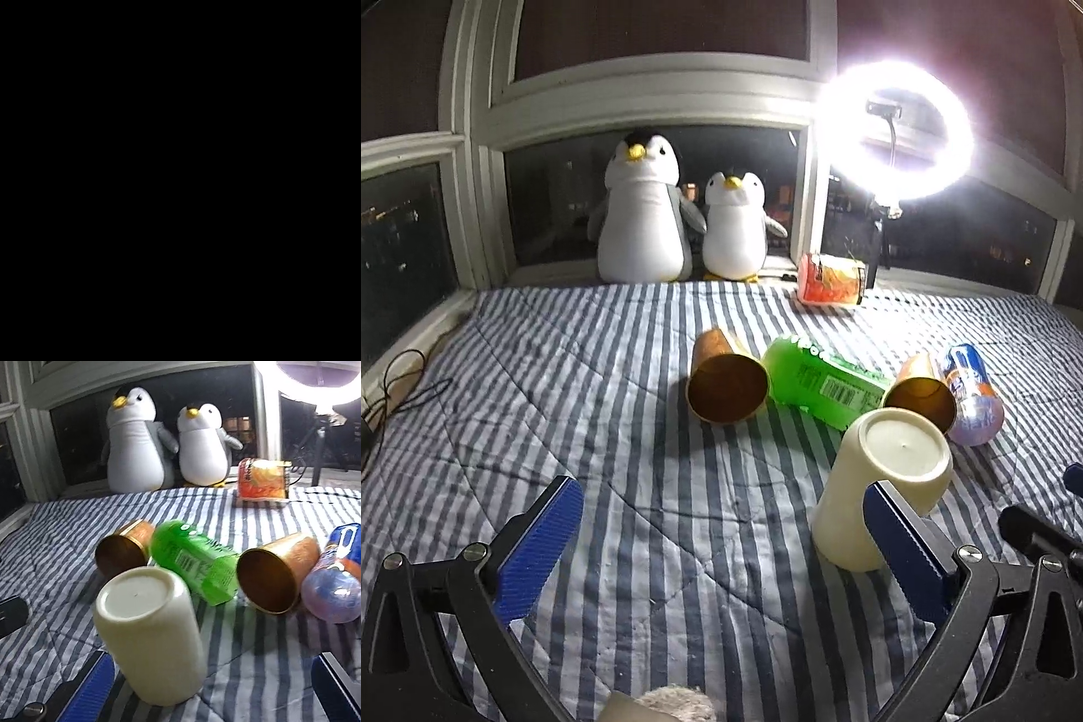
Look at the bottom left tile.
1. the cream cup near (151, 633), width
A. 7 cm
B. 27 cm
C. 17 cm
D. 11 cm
A. 7 cm
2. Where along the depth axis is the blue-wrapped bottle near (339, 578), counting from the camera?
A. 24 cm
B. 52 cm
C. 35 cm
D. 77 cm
A. 24 cm
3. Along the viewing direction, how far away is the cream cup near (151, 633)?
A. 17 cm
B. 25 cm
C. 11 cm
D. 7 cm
A. 17 cm
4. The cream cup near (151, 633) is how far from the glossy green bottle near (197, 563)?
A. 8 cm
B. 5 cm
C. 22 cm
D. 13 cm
D. 13 cm
